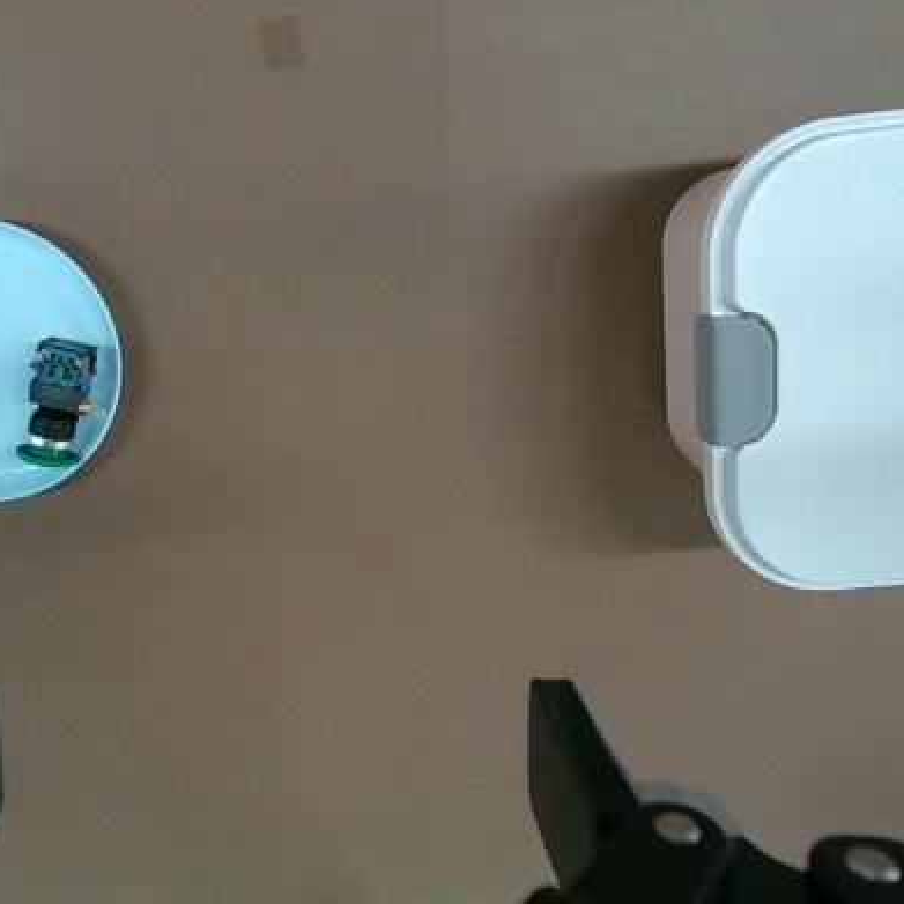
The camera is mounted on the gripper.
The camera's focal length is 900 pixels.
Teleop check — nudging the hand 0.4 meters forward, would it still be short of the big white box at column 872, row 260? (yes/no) No.
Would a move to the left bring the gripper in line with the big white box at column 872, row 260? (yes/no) No.
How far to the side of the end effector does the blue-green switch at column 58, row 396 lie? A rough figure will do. I'd say 16 centimeters to the left.
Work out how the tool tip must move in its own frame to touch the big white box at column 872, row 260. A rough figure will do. Move the gripper 26 centimeters to the right, 9 centimeters up and 26 centimeters forward.
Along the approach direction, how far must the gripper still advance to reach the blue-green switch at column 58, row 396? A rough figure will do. Something like 40 centimeters.
